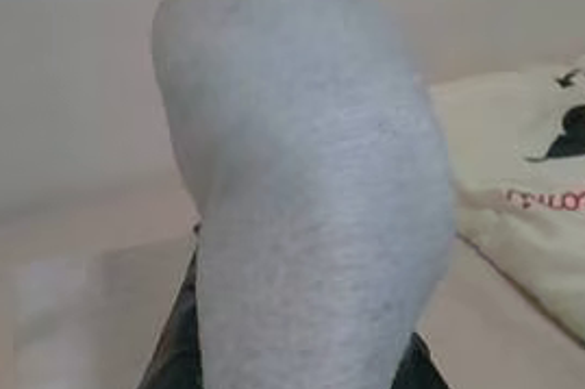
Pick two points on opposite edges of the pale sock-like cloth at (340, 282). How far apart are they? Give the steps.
Actual size: about 1.9 cm
Opposite edges: (198, 297), (443, 272)
Size in the image = sqrt((443 - 198)^2 + (297 - 272)^2) = 246 px
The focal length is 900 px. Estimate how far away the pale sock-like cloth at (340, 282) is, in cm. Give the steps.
Depth = focal length * actual size / size in the image = 900 * 1.9 / 246 = 7.0 cm
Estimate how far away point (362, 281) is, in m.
0.064
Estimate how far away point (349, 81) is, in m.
0.074
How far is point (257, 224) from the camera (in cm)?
7.0
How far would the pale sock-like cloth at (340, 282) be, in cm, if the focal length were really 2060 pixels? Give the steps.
Depth = focal length * actual size / size in the image = 2060 * 1.9 / 246 = 15.9 cm
